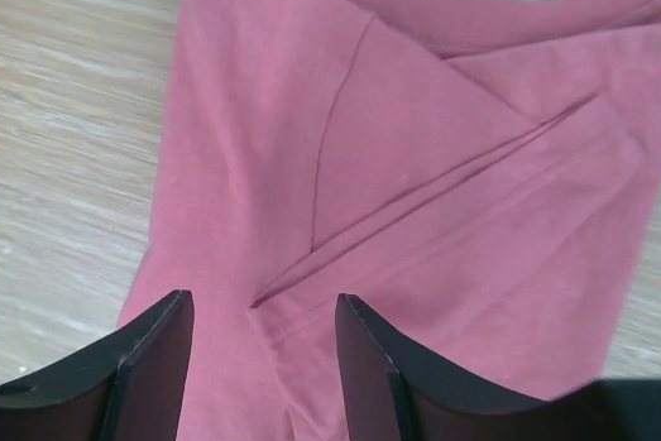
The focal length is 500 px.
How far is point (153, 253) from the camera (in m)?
0.265
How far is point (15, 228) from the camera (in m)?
0.281
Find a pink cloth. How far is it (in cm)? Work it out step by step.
Location: (446, 158)
Endpoints: (150, 233), (627, 286)
Size in pixels = √((627 − 150)² + (286 − 233)²) = 480 px
Physical size ≈ 23.2 cm
Distance from the camera = focal length × physical size / size in pixels = 500 × 23.2 / 480 = 24.2 cm
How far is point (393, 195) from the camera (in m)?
0.239
